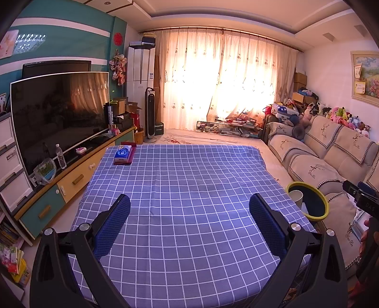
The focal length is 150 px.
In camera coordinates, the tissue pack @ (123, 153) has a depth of 50 cm.
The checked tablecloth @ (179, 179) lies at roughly 44 cm from the camera.
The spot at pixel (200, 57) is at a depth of 247 cm.
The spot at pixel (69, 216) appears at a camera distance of 92 cm.
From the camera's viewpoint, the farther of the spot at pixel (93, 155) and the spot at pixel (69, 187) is the spot at pixel (93, 155).
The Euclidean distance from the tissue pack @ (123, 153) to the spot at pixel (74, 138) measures 140 cm.
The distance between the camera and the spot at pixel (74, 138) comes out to 133 cm.
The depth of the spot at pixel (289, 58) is 206 cm.
